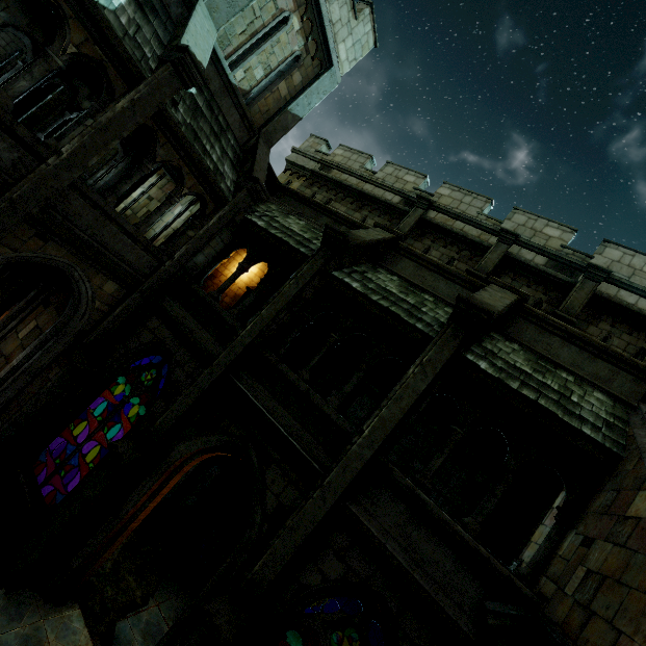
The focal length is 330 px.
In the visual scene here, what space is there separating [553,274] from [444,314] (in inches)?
235

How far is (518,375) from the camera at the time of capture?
20.5 ft

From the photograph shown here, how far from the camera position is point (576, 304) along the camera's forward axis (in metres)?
10.3

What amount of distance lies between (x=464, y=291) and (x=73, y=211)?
29.5ft

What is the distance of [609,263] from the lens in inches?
417

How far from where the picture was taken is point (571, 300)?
10.4 metres

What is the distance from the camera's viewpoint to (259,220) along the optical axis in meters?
9.55

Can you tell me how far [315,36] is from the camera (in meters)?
9.95

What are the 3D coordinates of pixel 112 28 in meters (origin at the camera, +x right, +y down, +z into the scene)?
(-3.70, -5.18, 5.79)

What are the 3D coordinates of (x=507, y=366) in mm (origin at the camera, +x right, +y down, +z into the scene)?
(3527, 831, 6401)

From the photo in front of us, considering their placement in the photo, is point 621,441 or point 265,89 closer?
point 621,441

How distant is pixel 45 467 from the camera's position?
836cm

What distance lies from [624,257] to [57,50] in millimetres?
15171

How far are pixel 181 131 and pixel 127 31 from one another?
5.87 ft

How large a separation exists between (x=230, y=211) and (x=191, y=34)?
3792mm

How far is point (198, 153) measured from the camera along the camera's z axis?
7914 millimetres

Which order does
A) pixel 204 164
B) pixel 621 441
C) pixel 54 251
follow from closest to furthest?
pixel 621 441, pixel 54 251, pixel 204 164

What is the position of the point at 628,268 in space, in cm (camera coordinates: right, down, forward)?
(951, -169, 1036)

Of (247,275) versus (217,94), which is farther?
(247,275)

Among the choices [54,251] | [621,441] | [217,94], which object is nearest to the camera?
[621,441]

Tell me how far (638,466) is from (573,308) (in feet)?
23.1

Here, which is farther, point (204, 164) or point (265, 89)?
point (265, 89)

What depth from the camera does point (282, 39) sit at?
936 centimetres
